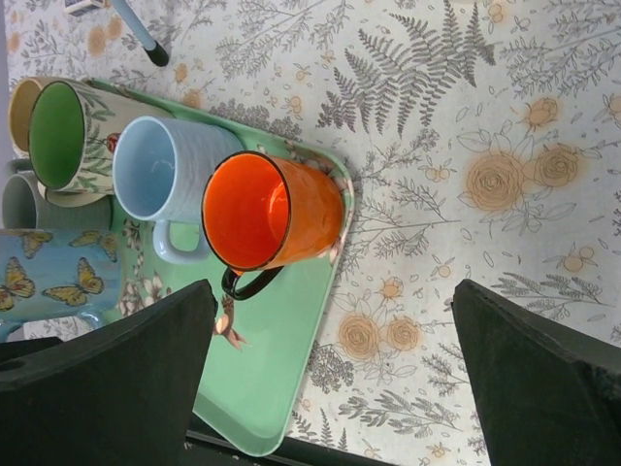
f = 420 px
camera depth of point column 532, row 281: 29 centimeters
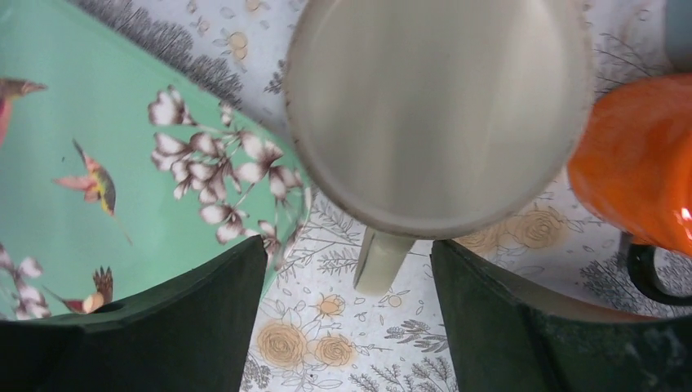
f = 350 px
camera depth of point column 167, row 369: 7 centimeters
